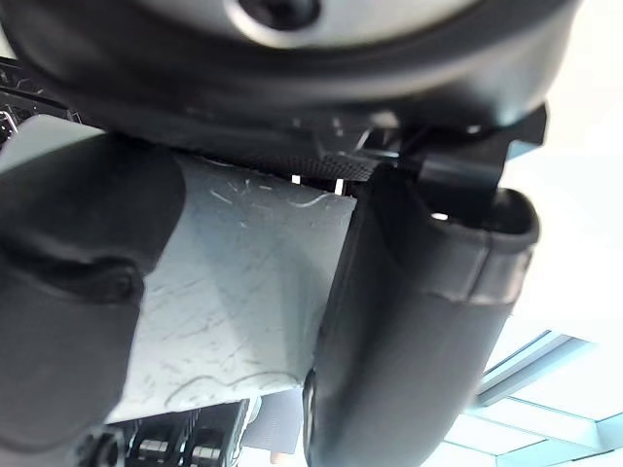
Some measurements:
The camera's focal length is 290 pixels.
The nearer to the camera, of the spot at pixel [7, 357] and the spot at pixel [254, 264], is the spot at pixel [7, 357].
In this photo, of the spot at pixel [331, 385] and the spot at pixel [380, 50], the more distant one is the spot at pixel [331, 385].
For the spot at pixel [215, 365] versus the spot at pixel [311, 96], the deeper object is the spot at pixel [215, 365].
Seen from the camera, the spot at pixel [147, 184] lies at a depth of 0.07 meters.
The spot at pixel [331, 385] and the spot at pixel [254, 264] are 0.04 meters apart.
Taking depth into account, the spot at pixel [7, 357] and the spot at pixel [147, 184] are 0.04 meters apart.
